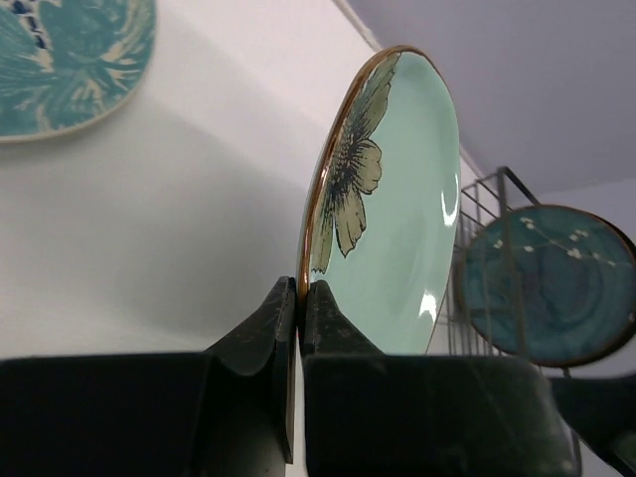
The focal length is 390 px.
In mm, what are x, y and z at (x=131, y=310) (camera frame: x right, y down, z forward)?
(-111, 39, 226)

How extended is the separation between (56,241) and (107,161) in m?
0.057

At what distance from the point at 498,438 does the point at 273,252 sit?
0.295 m

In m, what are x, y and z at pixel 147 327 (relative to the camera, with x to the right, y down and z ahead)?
(-0.104, 0.050, 0.231)

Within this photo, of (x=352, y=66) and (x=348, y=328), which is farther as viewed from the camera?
(x=352, y=66)

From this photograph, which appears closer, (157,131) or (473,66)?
(157,131)

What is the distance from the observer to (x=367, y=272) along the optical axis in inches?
7.71

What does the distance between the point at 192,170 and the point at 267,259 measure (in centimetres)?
9.0

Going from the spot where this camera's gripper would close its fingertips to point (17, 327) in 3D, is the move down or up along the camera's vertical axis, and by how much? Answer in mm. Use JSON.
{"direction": "down", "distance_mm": 24}

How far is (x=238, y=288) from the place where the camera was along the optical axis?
0.939 ft

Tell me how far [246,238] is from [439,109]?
0.166 m

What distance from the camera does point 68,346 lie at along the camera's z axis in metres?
0.199

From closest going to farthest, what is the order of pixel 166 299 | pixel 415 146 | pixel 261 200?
pixel 415 146
pixel 166 299
pixel 261 200

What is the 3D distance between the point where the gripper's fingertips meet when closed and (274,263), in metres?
0.172

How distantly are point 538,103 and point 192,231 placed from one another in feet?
1.936

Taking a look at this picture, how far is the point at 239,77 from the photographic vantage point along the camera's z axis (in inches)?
12.67

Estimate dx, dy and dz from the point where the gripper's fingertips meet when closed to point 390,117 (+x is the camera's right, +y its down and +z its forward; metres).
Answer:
(0.041, -0.080, 0.046)

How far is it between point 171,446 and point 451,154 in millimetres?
230

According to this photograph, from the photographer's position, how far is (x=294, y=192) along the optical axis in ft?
1.147

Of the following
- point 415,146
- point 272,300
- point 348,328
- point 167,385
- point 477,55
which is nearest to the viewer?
point 167,385

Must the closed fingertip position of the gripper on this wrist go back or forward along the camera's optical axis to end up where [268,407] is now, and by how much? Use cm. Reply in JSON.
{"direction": "back", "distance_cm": 7.5}

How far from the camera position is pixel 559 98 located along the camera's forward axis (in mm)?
594

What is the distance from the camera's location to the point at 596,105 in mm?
598

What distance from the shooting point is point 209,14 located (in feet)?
1.009

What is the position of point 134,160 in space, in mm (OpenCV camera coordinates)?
(-117, -52, 242)

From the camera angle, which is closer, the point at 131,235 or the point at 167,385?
the point at 167,385

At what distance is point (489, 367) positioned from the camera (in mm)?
33
